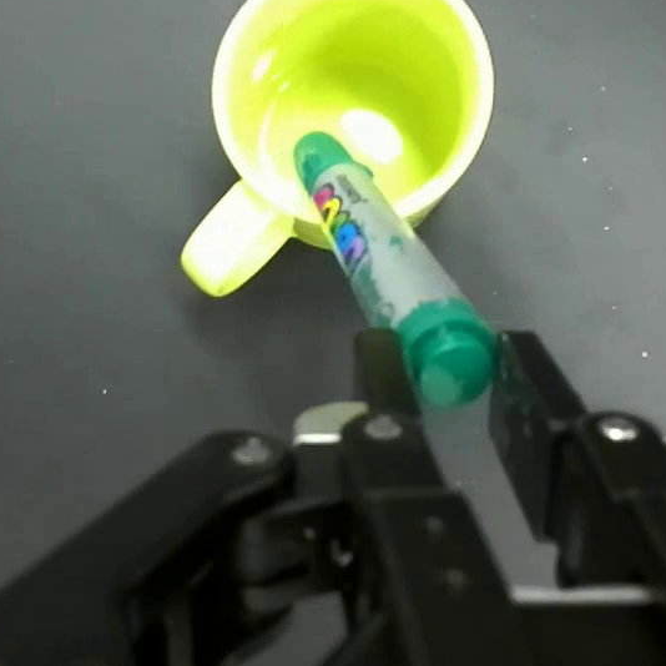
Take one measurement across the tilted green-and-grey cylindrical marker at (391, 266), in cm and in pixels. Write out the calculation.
True size ≈ 1.9 cm
Edge pixels: (353, 291), (424, 245)
Apparent size = √((424 − 353)² + (291 − 245)²) = 85 px
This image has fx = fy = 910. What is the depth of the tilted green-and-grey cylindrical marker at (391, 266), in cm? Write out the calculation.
Distance = focal length × true size ÷ apparent size = 910 × 1.9 ÷ 85 = 20.3 cm
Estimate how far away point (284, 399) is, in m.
0.37
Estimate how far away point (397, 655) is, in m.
0.08
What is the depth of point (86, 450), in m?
0.38
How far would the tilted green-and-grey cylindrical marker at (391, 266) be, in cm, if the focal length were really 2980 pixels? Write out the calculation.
Distance = focal length × true size ÷ apparent size = 2980 × 1.9 ÷ 85 = 66.6 cm
